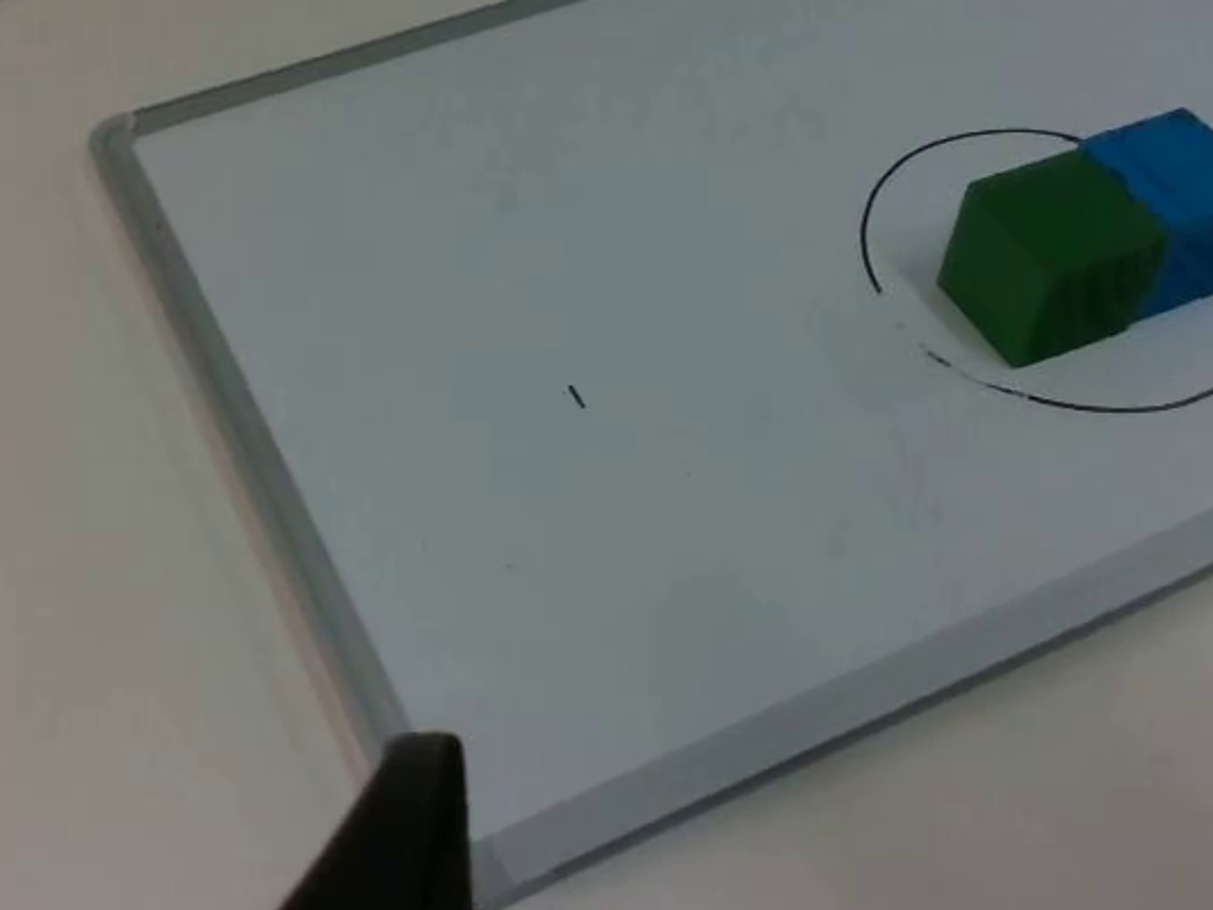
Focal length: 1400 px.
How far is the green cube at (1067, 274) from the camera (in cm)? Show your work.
Physical span ≈ 7.7 cm
Opposite edges: (975, 183), (1122, 329)
Apparent span = √((1122 - 975)² + (329 - 183)²) = 207 px
Depth = focal length · physical span / apparent span = 1400 · 7.7 / 207 = 52.1 cm
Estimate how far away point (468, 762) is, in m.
0.418
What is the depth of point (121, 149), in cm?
61.5
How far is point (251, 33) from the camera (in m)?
0.674
